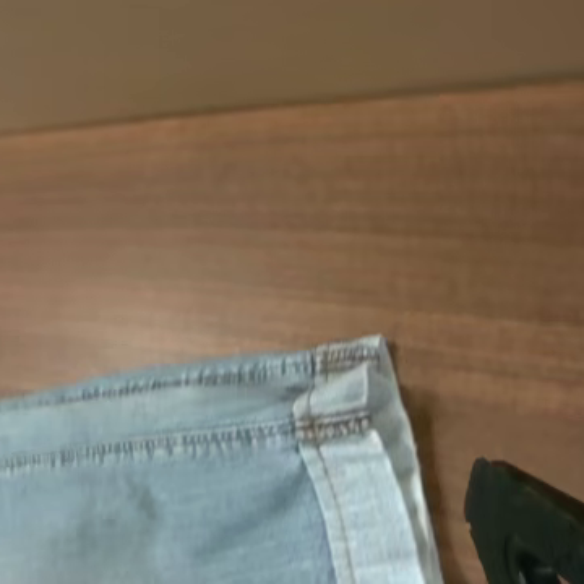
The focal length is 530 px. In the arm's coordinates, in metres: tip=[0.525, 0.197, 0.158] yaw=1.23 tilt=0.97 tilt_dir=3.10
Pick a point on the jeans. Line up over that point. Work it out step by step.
Jeans: at (216, 471)
Spot straight below the gripper: (375, 531)
Offset right in the image ≈ -0.077 m
Offset up in the image ≈ 0.030 m
Image right, in the arm's axes = (cos(yaw), sin(yaw)) = (cos(1.23), sin(1.23)) = (0.334, 0.942)
Image up, in the arm's axes = (-sin(yaw), cos(yaw)) = (-0.942, 0.334)
Move = offset right × image right + offset up × image up = -0.077 × (0.334, 0.942) + 0.030 × (-0.942, 0.334) = (-0.054, -0.063) m
Goal = tip + move = (0.525, 0.197) + (-0.054, -0.063) = (0.471, 0.134) m
Distance to move = √((-0.054)² + (-0.063)²) = 0.083 m
Lined up to begin with (within 0.02 m)? 0.083 ≥ 0.02, so no
